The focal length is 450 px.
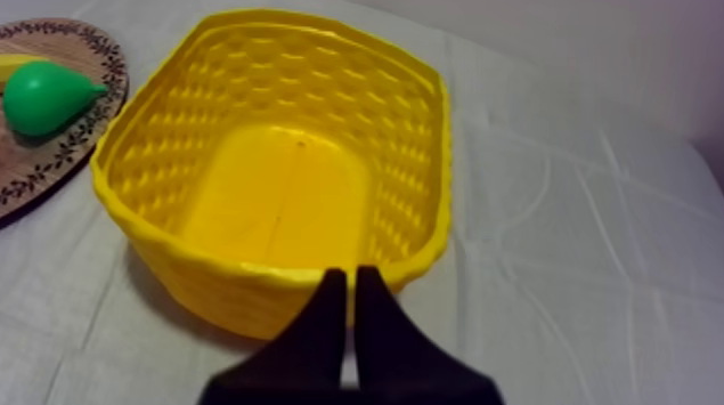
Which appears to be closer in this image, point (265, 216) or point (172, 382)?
point (172, 382)

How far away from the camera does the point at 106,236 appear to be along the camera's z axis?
0.879ft

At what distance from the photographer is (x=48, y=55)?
0.359 meters

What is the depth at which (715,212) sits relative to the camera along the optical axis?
1.753 ft

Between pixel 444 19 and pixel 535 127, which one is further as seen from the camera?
pixel 444 19

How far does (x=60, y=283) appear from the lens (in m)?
0.236

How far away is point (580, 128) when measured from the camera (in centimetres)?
53.6

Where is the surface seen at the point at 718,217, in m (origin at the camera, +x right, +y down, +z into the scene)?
(0.560, 0.024, 0.531)

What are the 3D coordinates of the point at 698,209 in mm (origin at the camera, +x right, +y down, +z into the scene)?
(497, 11, 518)

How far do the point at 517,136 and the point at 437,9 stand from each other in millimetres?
233

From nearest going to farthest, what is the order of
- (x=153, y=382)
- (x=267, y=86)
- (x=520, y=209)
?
(x=153, y=382) → (x=267, y=86) → (x=520, y=209)

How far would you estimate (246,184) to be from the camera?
0.328 m

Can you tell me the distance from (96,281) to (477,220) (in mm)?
300

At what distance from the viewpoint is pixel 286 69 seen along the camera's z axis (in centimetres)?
33.9

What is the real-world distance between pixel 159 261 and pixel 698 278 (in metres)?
0.553

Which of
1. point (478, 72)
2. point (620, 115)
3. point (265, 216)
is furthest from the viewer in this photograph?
point (620, 115)

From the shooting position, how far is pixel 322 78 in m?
0.347

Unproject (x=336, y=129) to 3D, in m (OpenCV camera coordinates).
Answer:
(-0.021, -0.062, 0.372)

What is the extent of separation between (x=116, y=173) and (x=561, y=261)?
355 millimetres

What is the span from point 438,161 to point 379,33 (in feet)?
1.105

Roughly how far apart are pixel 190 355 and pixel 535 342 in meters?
0.243

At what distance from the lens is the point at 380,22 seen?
55.9 cm

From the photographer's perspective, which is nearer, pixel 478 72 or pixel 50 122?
pixel 50 122
